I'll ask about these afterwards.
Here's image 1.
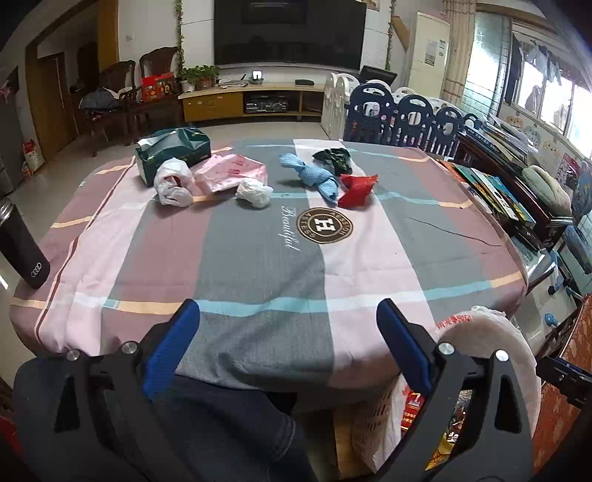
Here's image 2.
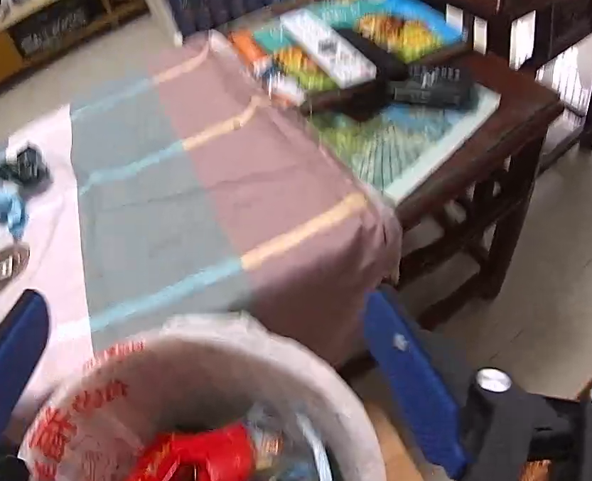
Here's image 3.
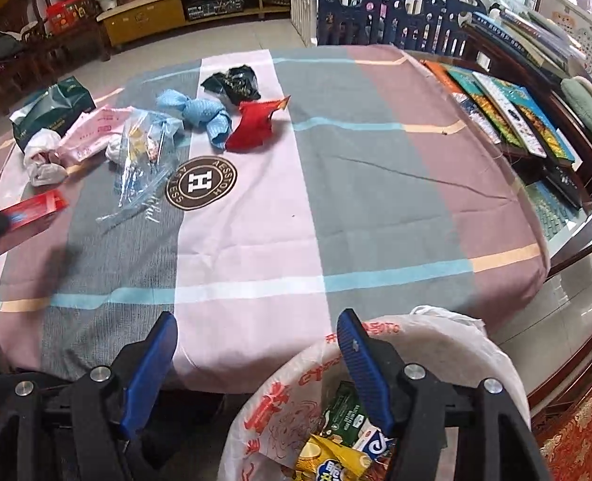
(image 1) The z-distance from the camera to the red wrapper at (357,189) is 13.7 inches.
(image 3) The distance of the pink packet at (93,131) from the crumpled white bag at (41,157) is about 3.5 inches.
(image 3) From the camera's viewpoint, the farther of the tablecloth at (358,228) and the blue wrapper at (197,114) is the blue wrapper.
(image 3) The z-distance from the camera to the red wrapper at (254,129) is 12.2 inches.
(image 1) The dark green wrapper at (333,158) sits 15.8 inches from the camera.
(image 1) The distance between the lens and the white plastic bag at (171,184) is 12.9 inches.
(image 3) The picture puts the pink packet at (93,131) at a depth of 11.9 inches.
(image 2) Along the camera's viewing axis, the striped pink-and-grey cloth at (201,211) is 17.4 inches out.
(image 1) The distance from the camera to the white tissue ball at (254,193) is 13.3 inches.
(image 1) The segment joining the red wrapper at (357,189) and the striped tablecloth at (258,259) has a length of 7.6 inches.
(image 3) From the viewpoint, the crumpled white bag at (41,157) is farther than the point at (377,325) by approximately 2.3 inches.
